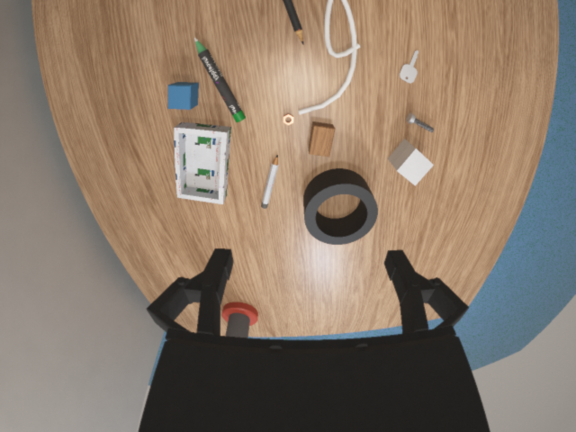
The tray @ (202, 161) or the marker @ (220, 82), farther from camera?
tray

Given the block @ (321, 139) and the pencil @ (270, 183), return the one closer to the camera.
block

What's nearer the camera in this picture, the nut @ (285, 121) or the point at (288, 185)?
nut @ (285, 121)

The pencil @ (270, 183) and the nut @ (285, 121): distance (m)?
0.095

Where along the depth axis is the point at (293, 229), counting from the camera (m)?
0.430

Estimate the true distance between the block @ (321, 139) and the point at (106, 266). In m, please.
0.563

